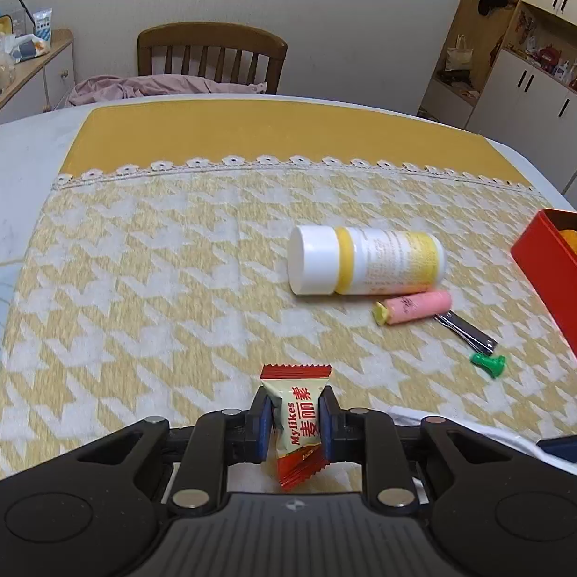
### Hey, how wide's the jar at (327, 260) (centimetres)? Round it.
Approx. 4 centimetres

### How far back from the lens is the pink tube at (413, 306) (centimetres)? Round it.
Approx. 23 centimetres

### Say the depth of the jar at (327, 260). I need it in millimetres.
Approx. 207 millimetres

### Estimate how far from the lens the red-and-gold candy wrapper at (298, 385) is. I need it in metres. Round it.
Approx. 0.15 metres

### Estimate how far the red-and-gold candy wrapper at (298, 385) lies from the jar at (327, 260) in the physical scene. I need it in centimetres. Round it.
Approx. 9 centimetres

